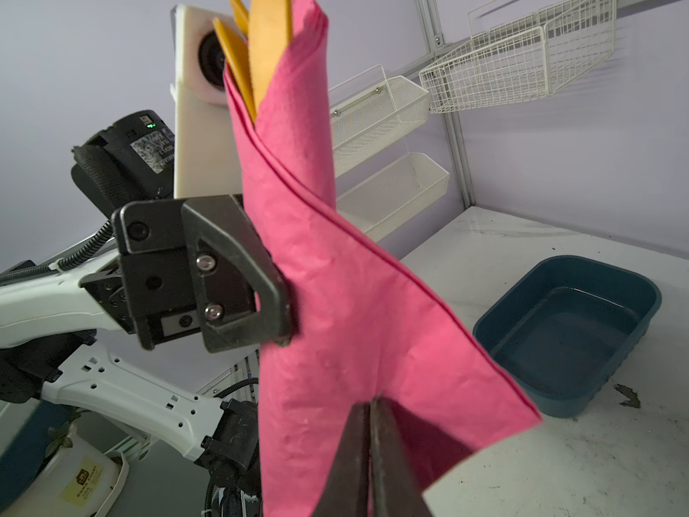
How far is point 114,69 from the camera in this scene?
1.665 feet

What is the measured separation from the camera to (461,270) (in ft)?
2.164

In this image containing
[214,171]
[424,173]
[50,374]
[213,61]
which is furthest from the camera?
[424,173]

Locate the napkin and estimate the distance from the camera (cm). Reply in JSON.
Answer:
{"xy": [351, 313], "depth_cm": 8.3}

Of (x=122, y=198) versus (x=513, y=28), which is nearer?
(x=122, y=198)

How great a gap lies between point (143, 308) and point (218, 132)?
83mm

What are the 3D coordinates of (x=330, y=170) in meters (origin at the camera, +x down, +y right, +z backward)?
(-0.024, -0.004, -0.084)

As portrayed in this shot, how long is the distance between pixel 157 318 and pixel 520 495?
0.420 m

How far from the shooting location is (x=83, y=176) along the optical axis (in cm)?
19.9

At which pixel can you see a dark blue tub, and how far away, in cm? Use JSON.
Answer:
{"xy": [570, 331], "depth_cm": 43.8}

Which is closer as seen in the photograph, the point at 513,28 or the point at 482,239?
the point at 513,28

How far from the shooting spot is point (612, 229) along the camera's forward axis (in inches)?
21.72

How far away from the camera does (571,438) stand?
0.347 metres

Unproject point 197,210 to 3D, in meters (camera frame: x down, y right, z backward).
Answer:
(-0.019, -0.059, -0.123)

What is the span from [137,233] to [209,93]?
0.206 ft

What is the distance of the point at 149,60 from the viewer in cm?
51.9

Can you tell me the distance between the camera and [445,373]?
8.1cm

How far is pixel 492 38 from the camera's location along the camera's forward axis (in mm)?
562

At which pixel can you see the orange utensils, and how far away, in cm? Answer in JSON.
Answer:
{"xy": [266, 44], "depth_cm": 7.6}

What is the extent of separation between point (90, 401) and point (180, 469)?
30.9cm
